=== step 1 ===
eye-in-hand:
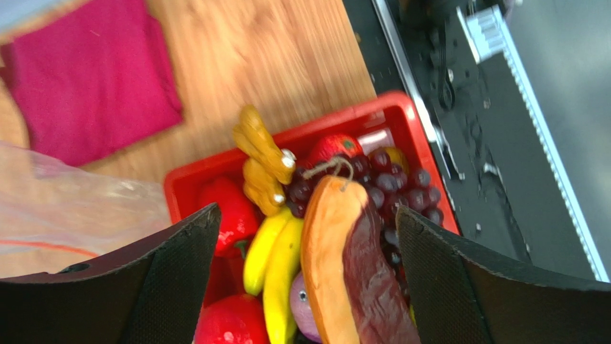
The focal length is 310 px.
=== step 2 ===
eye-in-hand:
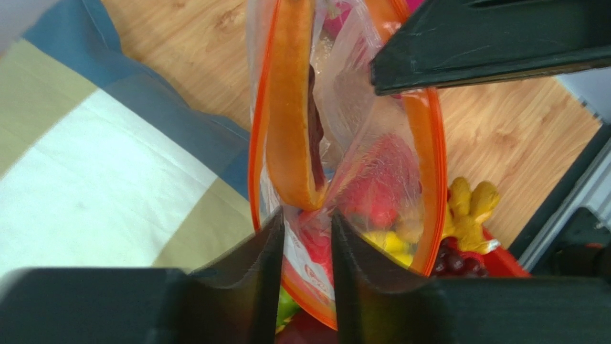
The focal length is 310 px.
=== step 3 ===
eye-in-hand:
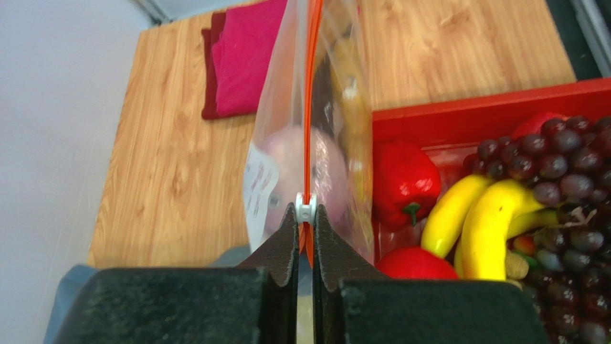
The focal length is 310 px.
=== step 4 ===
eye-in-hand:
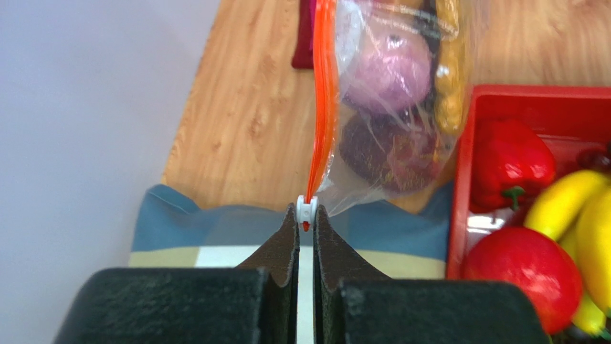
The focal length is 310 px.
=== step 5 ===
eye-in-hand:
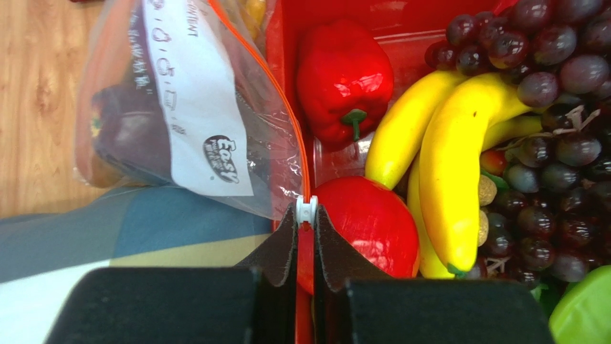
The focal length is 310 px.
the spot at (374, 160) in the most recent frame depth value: 20.7 centimeters.
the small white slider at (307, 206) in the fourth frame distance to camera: 13.6 centimeters.
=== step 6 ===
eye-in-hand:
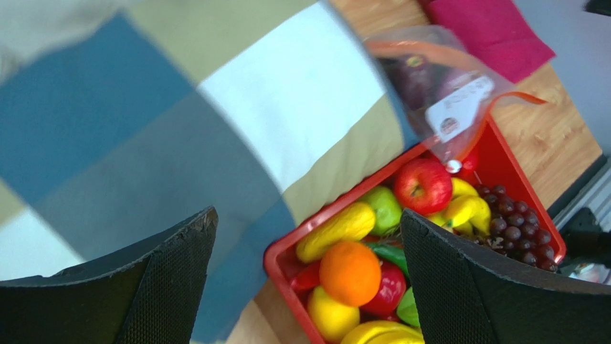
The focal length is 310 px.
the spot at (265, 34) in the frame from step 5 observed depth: 22.4 centimeters.
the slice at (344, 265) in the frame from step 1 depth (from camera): 23.9 centimeters.
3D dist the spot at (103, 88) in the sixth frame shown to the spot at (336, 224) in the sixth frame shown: 28.9 centimeters.
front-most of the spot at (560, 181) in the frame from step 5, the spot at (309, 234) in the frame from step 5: The spot at (309, 234) in the frame from step 5.
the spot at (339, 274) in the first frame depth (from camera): 23.6 centimeters.
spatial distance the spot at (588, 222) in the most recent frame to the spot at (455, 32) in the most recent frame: 48.1 centimeters.
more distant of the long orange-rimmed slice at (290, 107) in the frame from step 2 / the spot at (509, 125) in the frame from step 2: The spot at (509, 125) in the frame from step 2.
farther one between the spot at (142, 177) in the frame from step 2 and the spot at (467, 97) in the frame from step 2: The spot at (467, 97) in the frame from step 2.
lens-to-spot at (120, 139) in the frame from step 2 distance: 28.0 centimeters.
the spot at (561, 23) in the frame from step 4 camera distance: 40.3 centimeters.
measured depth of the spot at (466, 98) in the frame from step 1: 36.9 centimeters.
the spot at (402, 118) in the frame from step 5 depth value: 21.6 centimeters.
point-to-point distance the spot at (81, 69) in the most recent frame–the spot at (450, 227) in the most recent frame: 44.2 centimeters.
